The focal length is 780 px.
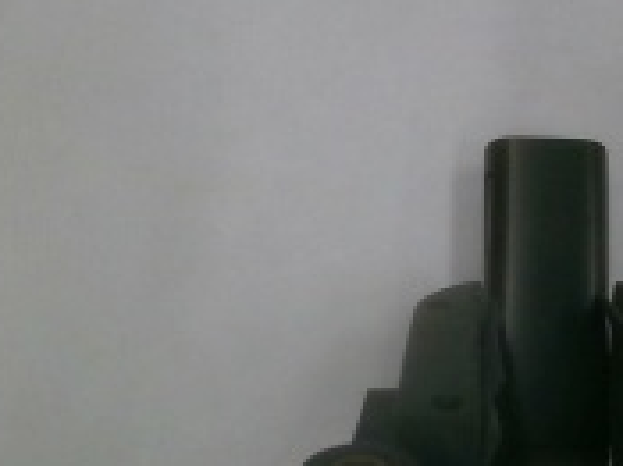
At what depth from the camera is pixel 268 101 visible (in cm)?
13.1

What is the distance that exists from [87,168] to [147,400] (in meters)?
0.038

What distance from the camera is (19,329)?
12.2 cm

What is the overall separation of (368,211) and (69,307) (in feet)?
0.151

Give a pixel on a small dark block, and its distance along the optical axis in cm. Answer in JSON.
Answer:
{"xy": [542, 286], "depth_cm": 9.3}

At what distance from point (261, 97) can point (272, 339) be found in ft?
0.133

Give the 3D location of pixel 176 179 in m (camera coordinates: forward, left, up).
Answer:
(0.128, 0.020, 0.008)

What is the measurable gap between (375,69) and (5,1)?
0.062m

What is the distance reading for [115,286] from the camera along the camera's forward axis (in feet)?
0.401

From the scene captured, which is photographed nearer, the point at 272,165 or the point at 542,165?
the point at 542,165

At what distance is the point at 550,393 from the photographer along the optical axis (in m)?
0.086

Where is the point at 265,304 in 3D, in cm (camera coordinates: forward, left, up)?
(11.8, 0.6, -1.1)

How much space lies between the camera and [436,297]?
0.099 meters

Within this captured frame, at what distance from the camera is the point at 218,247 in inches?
4.82

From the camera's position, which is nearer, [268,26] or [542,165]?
[542,165]

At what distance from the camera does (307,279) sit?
11.9 centimetres

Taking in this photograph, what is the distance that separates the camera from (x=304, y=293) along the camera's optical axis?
11.8 centimetres
